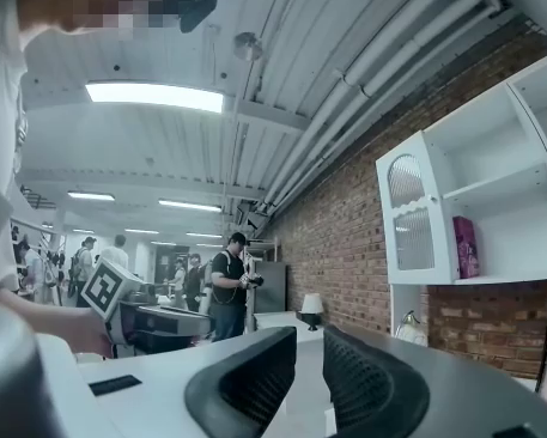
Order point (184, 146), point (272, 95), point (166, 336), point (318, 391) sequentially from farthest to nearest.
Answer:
point (184, 146), point (272, 95), point (318, 391), point (166, 336)

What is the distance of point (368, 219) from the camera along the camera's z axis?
4.311 feet

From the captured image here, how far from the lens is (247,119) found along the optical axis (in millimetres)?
1730

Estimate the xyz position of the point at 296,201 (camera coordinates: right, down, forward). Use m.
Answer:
(0.371, -0.292, 2.982)

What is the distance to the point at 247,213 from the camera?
413.6 centimetres

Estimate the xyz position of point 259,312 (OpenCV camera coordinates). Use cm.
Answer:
(-26.0, 142.5, 257.3)

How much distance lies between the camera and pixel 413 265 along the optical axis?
0.580 metres

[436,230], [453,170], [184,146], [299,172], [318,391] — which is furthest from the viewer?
[184,146]

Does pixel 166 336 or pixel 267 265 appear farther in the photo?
pixel 267 265

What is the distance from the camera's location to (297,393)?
1.160 meters

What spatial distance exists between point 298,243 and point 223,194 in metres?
1.780

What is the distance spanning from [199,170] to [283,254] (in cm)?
210.8

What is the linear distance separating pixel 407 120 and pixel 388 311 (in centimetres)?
138.7

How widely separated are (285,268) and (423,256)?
2579mm

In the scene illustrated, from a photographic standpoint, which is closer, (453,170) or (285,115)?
(453,170)

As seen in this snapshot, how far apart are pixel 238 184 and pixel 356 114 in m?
2.669

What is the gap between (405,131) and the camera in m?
1.022

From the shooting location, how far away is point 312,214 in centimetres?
231.4

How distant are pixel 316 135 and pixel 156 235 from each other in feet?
12.885

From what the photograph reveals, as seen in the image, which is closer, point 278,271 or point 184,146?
point 184,146

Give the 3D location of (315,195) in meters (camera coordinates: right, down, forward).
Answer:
(0.544, -0.315, 2.328)

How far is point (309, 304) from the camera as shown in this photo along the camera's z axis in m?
1.628

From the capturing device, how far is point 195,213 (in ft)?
13.765
